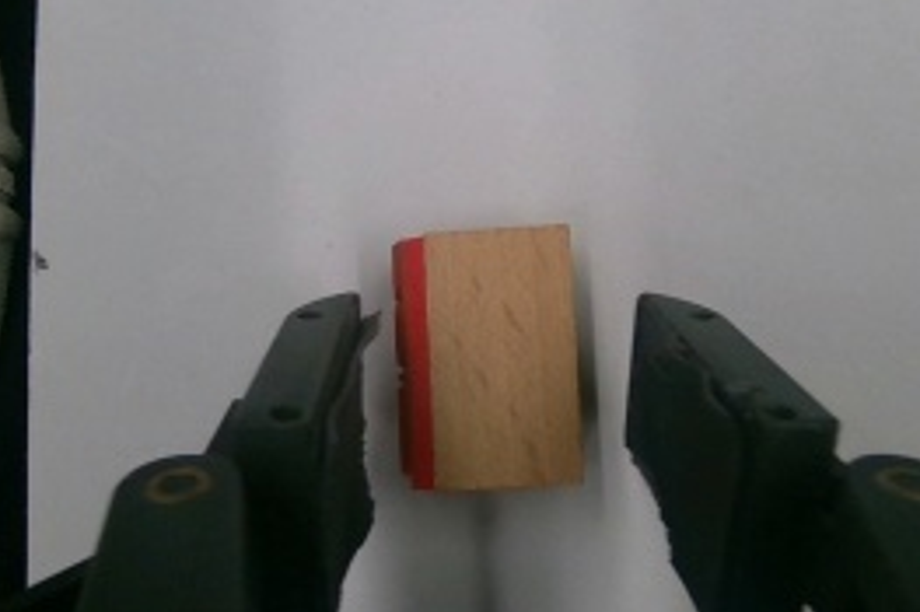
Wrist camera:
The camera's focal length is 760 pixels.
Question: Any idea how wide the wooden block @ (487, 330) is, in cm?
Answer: 2.3

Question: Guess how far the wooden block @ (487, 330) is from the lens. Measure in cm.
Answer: 10.3

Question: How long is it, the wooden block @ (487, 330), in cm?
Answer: 3.4

